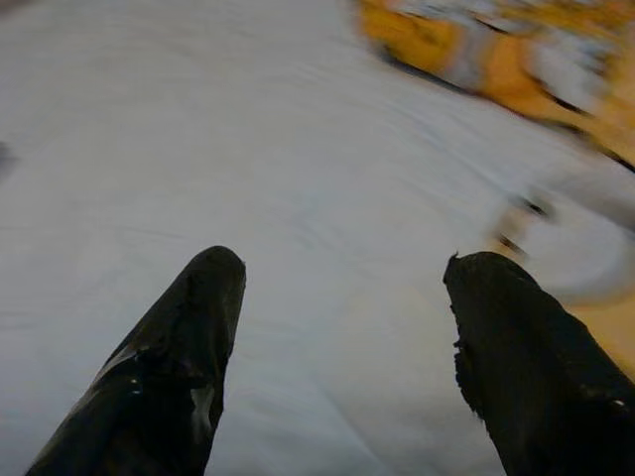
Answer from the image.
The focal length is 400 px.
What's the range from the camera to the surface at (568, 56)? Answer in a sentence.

The surface at (568, 56) sits 43.2 centimeters from the camera.

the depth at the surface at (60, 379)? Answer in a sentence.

Along the camera's viewing axis, the surface at (60, 379) is 27.0 centimeters out.

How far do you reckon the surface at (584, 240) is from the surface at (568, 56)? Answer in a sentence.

Going straight from the surface at (584, 240) to the surface at (568, 56) covers 27.4 centimeters.

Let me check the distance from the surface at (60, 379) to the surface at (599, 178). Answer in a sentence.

The direct distance between the surface at (60, 379) and the surface at (599, 178) works out to 41.1 centimeters.

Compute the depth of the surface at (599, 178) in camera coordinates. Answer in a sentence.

The camera sees the surface at (599, 178) at a depth of 29.9 centimeters.

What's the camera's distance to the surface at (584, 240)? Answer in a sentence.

The estimated depth of the surface at (584, 240) from the camera is 26.8 centimeters.

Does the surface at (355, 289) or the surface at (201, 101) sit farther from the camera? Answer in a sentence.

Of the surface at (355, 289) and the surface at (201, 101), the one with the larger depth is the surface at (201, 101).

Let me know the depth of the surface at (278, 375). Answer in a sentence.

The surface at (278, 375) is at a depth of 26.1 centimeters.

